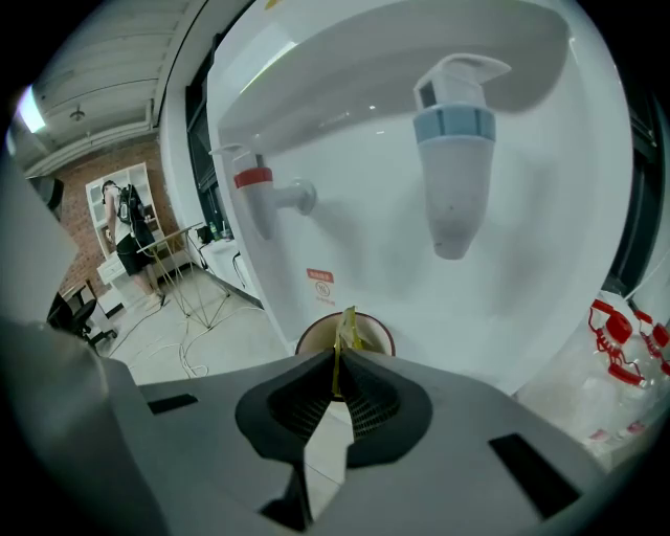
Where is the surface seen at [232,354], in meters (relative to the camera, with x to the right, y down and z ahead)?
(-0.632, 0.519, 0.798)

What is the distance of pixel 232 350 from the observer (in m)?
0.825

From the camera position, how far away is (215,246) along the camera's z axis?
1480 millimetres

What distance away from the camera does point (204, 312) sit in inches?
46.54

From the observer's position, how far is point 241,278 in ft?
3.465

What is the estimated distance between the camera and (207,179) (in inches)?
53.70

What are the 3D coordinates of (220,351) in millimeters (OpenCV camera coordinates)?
(-747, 528, 818)

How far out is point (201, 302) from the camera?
133.7cm

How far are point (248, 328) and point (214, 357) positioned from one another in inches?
11.91

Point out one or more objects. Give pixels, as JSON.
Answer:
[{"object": "blue tap", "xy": [451, 156]}, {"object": "brown-rimmed cup", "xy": [379, 333]}, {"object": "red tap", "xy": [257, 180]}]

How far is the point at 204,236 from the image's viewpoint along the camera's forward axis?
1711 millimetres

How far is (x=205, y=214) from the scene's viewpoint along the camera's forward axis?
1.736 metres
